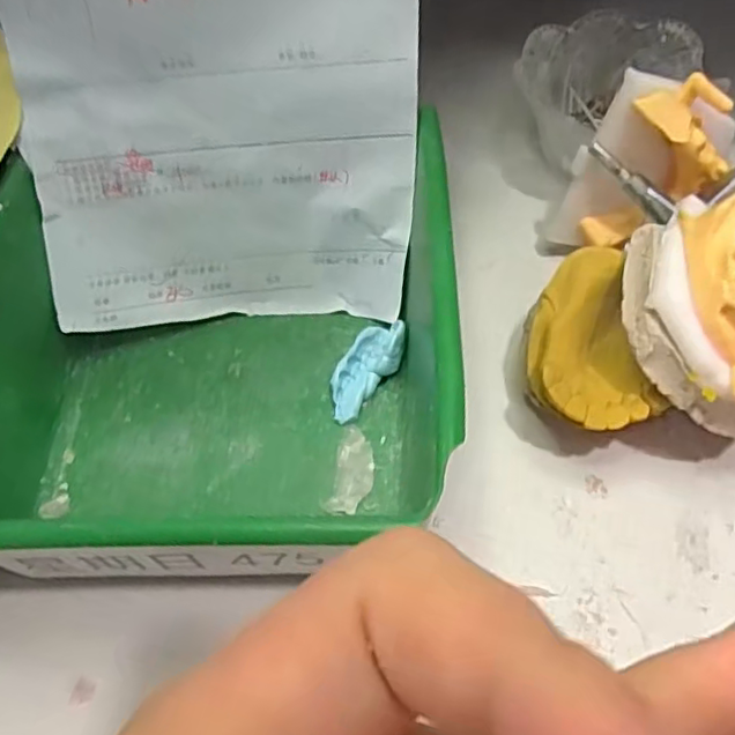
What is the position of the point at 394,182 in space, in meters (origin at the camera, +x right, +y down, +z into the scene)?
(0.011, -0.072, 0.277)

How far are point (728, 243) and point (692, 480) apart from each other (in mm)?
86

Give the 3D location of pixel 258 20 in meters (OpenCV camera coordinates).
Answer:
(-0.039, -0.124, 0.254)

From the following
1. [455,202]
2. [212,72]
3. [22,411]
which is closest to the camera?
[22,411]

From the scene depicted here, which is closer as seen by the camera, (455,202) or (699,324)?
(699,324)

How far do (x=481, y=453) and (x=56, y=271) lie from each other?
17.6 cm

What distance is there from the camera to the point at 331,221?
287mm

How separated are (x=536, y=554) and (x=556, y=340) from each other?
73mm

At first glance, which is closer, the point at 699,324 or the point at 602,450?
the point at 699,324

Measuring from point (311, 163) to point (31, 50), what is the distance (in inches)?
4.17

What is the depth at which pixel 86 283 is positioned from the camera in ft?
0.913

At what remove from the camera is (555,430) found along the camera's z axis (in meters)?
0.267

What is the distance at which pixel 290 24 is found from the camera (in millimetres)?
256

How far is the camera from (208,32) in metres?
0.256

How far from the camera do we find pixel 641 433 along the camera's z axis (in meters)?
0.266

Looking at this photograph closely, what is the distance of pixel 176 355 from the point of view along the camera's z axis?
288mm

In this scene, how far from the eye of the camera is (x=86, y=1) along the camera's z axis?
0.247m

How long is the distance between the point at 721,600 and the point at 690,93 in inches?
7.06

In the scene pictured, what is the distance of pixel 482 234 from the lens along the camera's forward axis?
326 mm

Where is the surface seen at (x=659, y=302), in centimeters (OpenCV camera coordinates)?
(9.1, -2.0, 22.2)

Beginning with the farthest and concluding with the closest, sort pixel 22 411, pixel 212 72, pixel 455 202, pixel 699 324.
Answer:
1. pixel 455 202
2. pixel 212 72
3. pixel 22 411
4. pixel 699 324

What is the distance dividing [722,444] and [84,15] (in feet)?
0.902

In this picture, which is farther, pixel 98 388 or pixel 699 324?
pixel 98 388
